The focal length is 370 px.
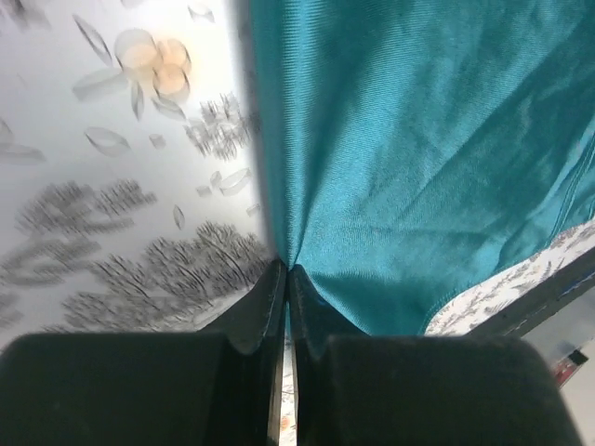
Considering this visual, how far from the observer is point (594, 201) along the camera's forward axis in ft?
0.852

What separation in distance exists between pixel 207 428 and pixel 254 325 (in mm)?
53

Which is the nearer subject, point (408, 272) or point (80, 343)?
point (80, 343)

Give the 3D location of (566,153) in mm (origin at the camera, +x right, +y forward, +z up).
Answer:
(156, 203, 41)

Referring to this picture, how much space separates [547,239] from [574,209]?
2.7 centimetres

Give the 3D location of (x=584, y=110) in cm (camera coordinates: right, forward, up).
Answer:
(15.1, 18.5, 6.0)

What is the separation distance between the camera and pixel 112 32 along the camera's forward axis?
0.078 m

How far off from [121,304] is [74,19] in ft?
0.278

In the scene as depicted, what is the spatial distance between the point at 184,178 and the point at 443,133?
109mm

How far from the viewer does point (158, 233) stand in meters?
0.113

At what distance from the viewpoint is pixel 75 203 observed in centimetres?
9.5

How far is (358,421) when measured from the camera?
0.029 metres

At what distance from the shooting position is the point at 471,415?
29 mm

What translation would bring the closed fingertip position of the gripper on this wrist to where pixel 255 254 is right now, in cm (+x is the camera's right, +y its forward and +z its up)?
(-1.2, -1.0, 0.7)

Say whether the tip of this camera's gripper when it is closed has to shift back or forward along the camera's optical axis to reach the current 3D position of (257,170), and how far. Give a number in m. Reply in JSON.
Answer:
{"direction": "back", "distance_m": 0.032}

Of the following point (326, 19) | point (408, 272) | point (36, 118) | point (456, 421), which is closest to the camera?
point (456, 421)

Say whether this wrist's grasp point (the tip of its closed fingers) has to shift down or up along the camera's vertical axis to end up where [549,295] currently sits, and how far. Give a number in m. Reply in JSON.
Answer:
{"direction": "down", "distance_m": 0.057}

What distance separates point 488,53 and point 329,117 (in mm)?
73

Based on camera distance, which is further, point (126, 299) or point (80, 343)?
point (126, 299)

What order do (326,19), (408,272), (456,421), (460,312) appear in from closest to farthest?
(456,421) → (326,19) → (408,272) → (460,312)

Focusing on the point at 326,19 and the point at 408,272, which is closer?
the point at 326,19

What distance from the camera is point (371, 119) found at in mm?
130

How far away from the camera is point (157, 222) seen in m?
0.111

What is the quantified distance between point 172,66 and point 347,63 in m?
0.055

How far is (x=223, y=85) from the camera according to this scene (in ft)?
0.315

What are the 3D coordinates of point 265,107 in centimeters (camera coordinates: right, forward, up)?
(-0.7, 10.6, 3.5)

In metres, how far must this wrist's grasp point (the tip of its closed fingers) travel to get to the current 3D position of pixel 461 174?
0.097
